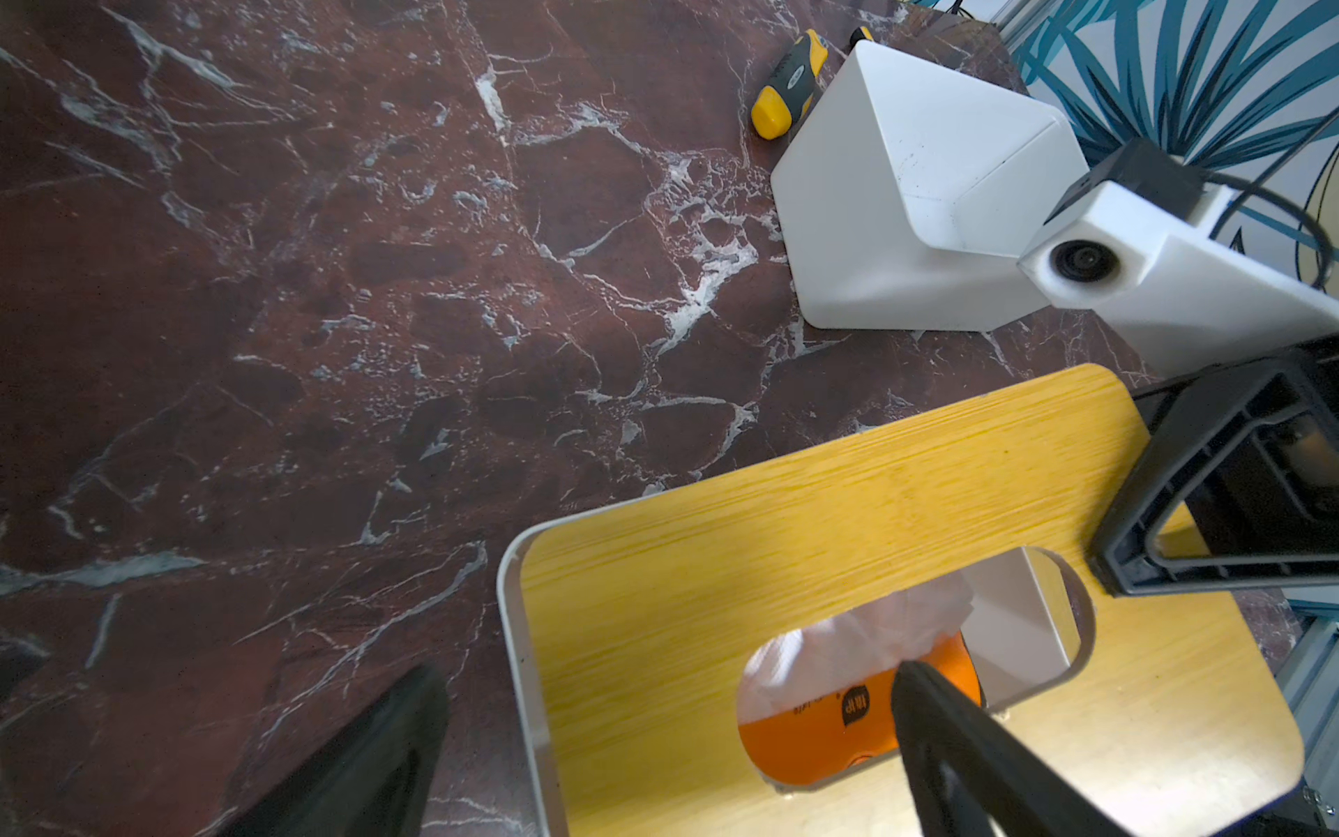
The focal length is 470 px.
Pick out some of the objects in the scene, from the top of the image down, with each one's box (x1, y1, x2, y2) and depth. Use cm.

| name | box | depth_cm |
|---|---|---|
| yellow black screwdriver | [751, 26, 873, 140] | 34.8 |
| white box | [771, 41, 1088, 331] | 40.3 |
| yellow wooden box | [499, 366, 1302, 837] | 12.6 |
| orange package | [739, 632, 982, 786] | 15.2 |

